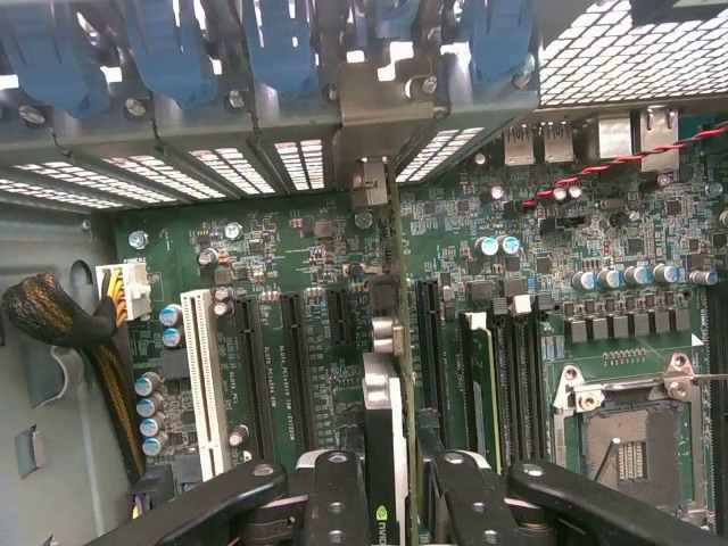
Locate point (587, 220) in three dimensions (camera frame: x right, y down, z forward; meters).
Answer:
(0.107, -0.028, 0.212)

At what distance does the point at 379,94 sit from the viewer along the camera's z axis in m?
0.095

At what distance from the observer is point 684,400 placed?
219 mm

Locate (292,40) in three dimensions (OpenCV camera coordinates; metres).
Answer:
(-0.013, -0.043, 0.080)

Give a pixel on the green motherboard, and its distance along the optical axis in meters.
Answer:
(297, 263), 0.204 meters

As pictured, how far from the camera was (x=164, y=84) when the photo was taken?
0.082 meters

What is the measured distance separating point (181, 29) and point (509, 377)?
0.189m

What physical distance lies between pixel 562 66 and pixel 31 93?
5.26 inches

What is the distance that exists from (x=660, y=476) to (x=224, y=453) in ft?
0.694

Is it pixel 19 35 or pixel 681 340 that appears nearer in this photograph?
pixel 19 35

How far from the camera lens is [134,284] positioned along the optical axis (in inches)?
7.21

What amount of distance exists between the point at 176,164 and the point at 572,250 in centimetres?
17.7

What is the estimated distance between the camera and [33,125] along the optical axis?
0.090 meters

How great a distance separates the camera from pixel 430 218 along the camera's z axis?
0.207 metres

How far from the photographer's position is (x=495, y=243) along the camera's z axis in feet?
0.663

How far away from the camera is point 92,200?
163 millimetres

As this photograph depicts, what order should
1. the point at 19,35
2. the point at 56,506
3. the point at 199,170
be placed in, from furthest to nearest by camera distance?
the point at 56,506, the point at 199,170, the point at 19,35

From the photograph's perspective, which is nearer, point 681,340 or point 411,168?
point 411,168
